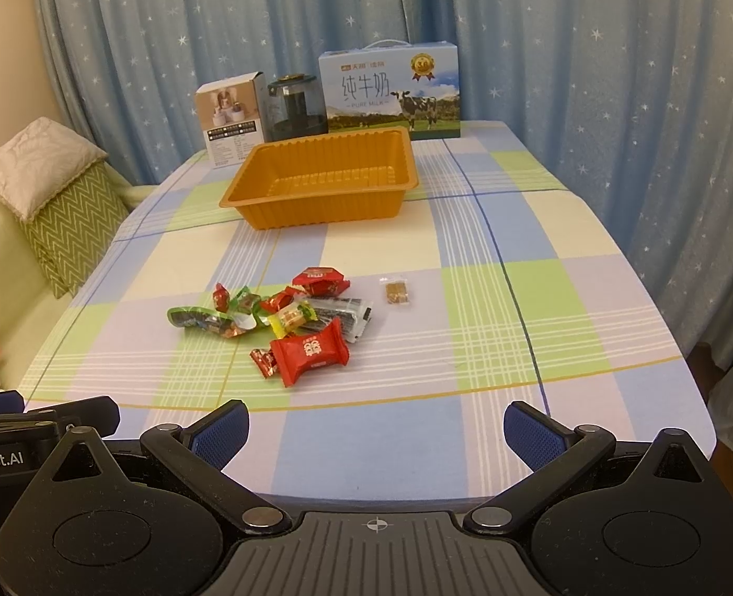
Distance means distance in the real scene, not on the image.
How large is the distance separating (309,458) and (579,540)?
27.4 cm

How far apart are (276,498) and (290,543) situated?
25.2cm

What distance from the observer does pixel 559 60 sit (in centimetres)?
73.6

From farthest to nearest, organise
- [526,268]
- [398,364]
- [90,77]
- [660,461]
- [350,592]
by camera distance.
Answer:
[90,77] > [526,268] > [398,364] > [660,461] > [350,592]

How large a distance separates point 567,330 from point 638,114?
82.3 centimetres

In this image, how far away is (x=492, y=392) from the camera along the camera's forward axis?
1.037 feet

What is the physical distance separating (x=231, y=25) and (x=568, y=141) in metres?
1.006

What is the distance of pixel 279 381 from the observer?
35.4 cm

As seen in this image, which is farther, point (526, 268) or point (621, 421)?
point (526, 268)

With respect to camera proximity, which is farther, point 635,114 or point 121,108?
point 121,108

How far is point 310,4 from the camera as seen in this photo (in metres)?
0.823

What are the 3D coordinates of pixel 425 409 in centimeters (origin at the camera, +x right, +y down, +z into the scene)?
(4.8, 9.2, 31.3)

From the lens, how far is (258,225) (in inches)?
21.82

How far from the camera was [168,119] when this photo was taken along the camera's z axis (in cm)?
122.7

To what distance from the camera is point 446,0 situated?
29.69 inches

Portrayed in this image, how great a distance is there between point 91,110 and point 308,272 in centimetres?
155.6

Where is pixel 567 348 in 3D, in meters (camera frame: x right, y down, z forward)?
(0.191, 0.047, 0.339)

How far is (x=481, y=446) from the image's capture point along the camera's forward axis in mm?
281

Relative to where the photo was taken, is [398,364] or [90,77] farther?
[90,77]

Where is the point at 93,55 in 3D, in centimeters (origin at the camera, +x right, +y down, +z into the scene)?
(-107.9, -96.4, 103.8)

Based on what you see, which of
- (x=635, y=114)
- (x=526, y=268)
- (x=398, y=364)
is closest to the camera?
(x=398, y=364)

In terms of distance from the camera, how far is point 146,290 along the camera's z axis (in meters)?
0.494

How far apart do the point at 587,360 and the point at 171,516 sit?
0.363 m
